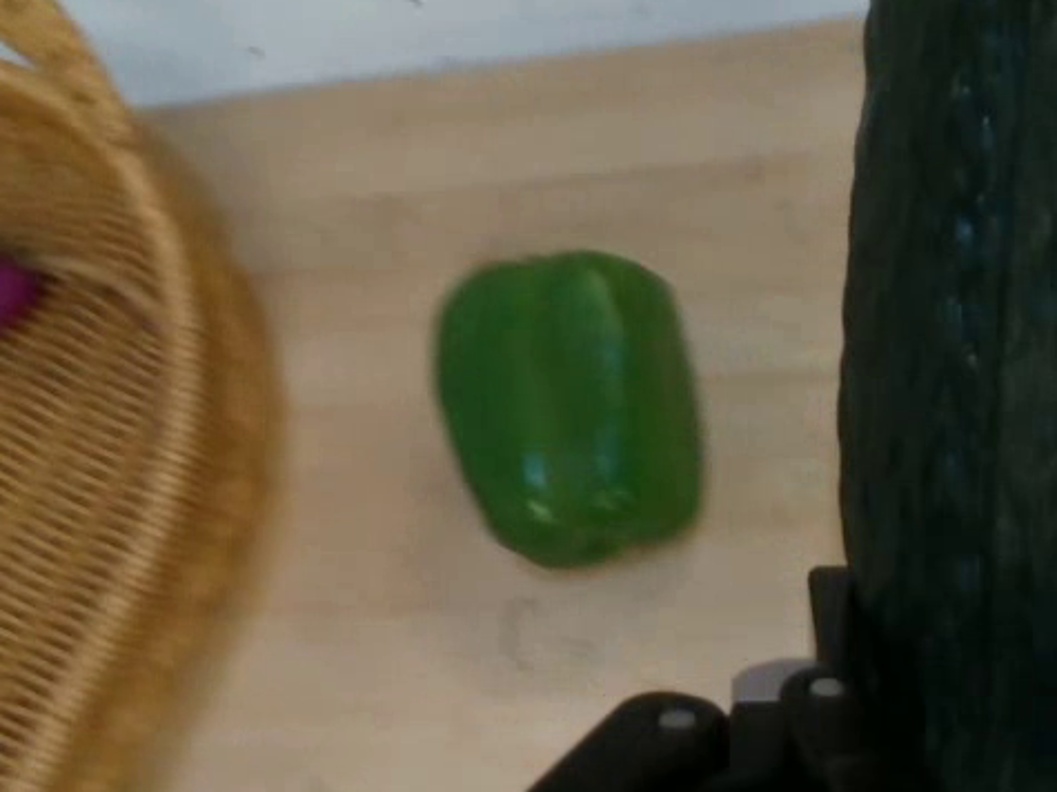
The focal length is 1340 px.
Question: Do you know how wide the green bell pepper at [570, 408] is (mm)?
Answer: 75

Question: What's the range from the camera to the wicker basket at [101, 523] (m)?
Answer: 0.439

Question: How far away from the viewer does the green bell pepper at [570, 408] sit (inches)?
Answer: 14.3

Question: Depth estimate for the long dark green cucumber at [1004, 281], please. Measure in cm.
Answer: 14.0

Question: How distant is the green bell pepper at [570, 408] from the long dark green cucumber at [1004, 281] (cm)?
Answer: 23.4

